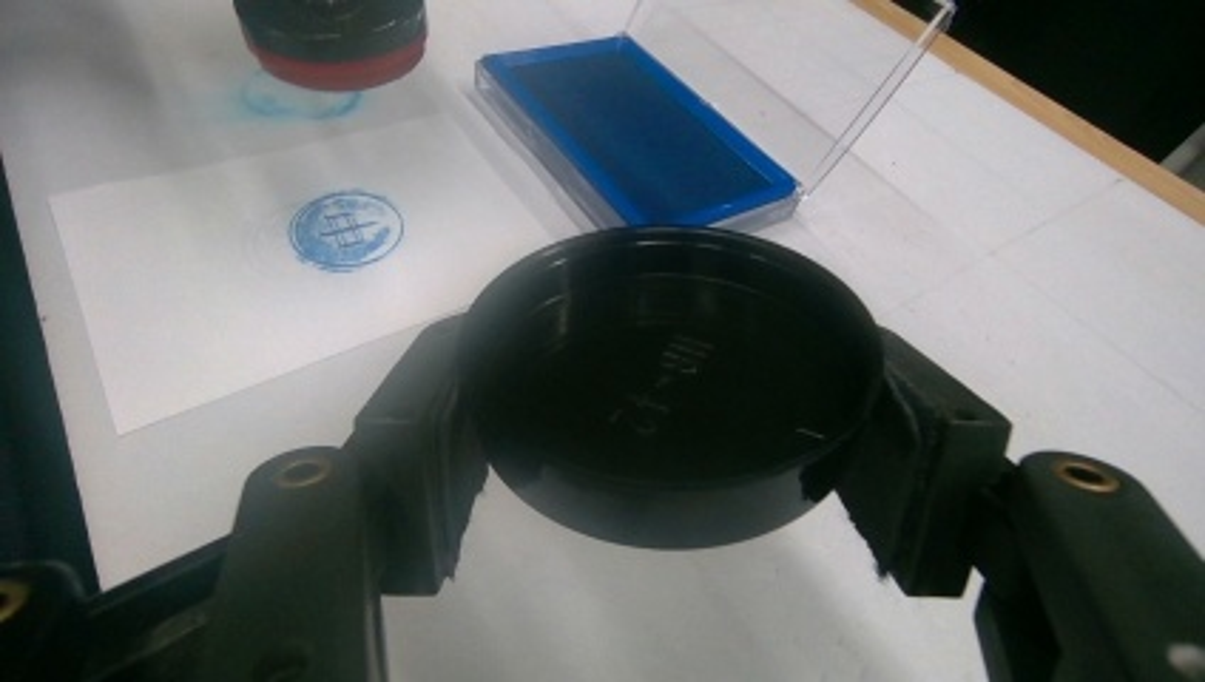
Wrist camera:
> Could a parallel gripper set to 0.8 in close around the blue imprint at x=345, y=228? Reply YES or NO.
NO.
